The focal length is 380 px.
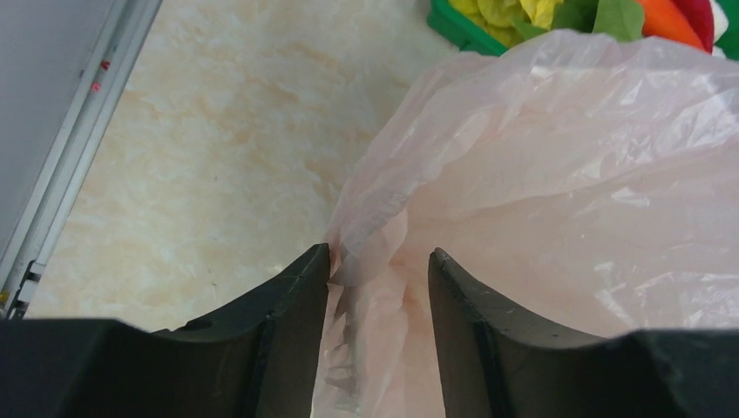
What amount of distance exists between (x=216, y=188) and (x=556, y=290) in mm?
317

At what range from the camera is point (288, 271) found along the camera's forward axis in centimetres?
11.5

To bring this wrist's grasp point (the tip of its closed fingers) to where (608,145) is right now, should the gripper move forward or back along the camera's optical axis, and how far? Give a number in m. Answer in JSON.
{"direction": "forward", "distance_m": 0.022}

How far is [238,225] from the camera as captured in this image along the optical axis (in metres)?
0.386

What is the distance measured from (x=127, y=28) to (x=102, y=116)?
98 millimetres

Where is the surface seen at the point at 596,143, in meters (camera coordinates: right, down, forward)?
(0.101, -0.030, 0.171)

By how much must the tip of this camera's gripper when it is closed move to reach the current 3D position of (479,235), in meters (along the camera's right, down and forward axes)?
(0.061, -0.004, 0.073)

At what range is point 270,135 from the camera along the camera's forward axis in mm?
386

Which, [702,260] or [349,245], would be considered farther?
[702,260]

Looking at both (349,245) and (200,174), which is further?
(200,174)

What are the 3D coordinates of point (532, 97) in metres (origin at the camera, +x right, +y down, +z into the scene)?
(0.060, -0.042, 0.143)

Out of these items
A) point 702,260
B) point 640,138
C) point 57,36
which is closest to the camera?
point 640,138

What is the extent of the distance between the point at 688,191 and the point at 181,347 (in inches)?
9.11

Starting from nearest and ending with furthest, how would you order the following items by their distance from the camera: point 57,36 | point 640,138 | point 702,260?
1. point 640,138
2. point 702,260
3. point 57,36

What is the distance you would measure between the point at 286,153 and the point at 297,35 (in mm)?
121

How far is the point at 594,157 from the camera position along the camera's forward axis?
177 millimetres

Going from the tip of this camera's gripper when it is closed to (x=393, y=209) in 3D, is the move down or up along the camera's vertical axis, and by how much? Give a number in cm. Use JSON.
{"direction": "up", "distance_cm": 1.9}

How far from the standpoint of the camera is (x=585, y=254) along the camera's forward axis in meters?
0.216

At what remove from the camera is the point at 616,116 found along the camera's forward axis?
6.17 inches

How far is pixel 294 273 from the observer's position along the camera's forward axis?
0.112m

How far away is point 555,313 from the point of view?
0.228 meters

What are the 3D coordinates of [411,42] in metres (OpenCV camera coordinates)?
(0.040, -0.184, 0.413)

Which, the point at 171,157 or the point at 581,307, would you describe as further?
the point at 171,157

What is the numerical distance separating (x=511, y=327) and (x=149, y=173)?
15.10 inches

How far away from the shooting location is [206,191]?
376 millimetres

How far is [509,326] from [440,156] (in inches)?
2.58

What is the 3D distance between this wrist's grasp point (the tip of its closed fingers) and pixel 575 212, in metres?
0.130
